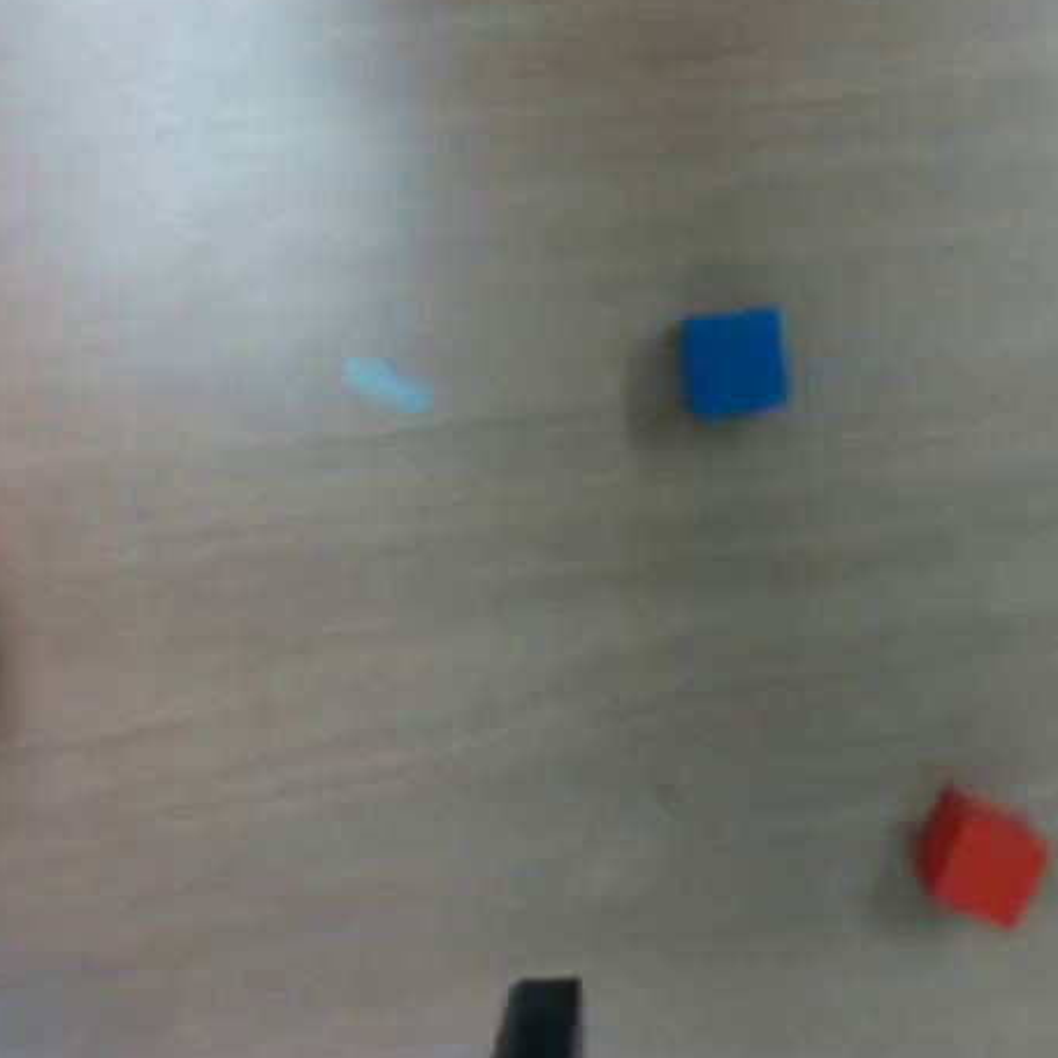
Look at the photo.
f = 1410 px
Width of the blue cube near <734, 360> please. (in centimetres) Tell me briefly. Answer: My estimate is 2.9 cm.
Give me the range from the camera to the blue cube near <734, 360>. (in centimetres) Tell me briefly. Answer: 36.6 cm.
how far between the blue cube near <734, 360> and the red cube near <980, 857>
(in centimetres) Tell me briefly. Answer: It comes to 15.0 cm.
